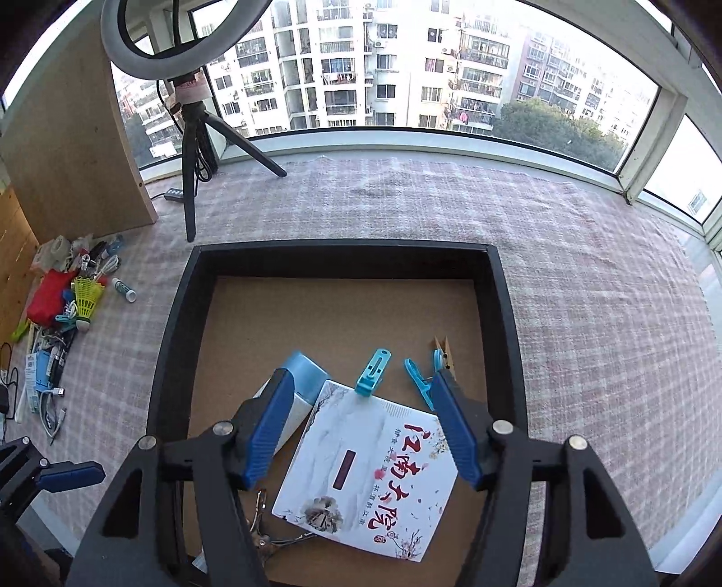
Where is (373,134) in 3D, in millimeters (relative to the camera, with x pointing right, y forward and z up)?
(19, 408, 279)

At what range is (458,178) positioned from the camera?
37.4 centimetres

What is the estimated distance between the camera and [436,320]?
0.876 ft

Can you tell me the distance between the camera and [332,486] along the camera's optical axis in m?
0.167

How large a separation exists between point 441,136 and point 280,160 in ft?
0.911

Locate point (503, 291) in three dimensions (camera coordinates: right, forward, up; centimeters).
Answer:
(12.8, 22.8, 0.9)

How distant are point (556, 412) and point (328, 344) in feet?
0.800

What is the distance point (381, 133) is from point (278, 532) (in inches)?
21.60

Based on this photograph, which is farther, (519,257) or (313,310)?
(519,257)

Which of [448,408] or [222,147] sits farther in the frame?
[222,147]

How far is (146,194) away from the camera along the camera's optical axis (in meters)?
0.328

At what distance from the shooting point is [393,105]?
1.210 feet

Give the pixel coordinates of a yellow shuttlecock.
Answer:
(86, 298)

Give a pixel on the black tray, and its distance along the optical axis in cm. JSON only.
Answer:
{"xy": [172, 330], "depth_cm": 21.7}

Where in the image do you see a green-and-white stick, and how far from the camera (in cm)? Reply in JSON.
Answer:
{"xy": [124, 289], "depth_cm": 28.0}

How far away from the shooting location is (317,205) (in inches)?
13.68

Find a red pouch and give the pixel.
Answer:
[48,296]

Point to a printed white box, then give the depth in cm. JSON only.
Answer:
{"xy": [366, 474], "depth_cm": 17.1}

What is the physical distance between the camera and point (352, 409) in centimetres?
19.3

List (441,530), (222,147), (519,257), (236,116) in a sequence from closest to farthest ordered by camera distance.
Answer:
1. (441,530)
2. (519,257)
3. (236,116)
4. (222,147)

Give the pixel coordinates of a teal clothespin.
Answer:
(372, 366)

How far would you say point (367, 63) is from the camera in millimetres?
306

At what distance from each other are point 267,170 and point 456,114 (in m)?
0.329
